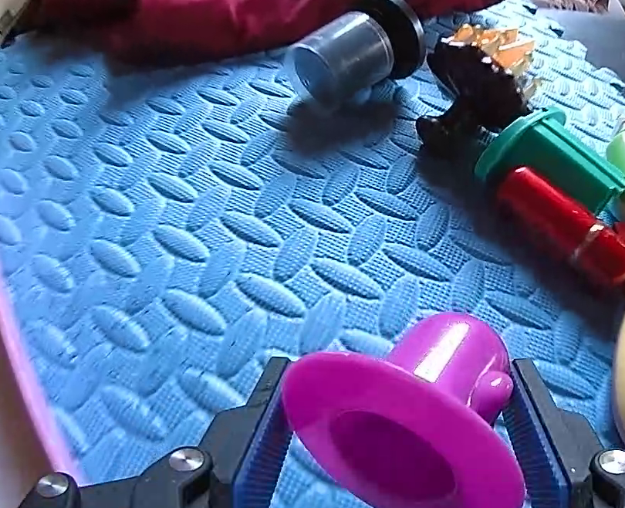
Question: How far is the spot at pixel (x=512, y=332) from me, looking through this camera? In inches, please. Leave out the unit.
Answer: 6.9

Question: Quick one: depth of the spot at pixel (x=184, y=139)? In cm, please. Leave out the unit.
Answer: 24.1

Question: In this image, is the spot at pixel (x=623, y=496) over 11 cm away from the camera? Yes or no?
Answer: No.

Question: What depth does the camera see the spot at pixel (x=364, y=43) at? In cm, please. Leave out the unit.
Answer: 23.1

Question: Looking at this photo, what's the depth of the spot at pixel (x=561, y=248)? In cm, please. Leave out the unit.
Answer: 18.3

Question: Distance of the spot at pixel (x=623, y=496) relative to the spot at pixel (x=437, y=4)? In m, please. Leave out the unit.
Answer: 0.352

